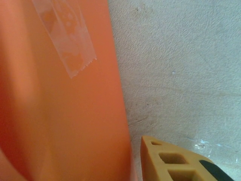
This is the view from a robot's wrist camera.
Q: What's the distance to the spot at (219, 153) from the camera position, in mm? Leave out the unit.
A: 92
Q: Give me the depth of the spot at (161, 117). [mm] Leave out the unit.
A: 97
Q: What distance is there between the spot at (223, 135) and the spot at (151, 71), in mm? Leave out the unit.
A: 58
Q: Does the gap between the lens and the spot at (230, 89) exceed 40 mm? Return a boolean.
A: True
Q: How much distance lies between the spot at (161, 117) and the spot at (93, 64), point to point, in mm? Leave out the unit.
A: 55
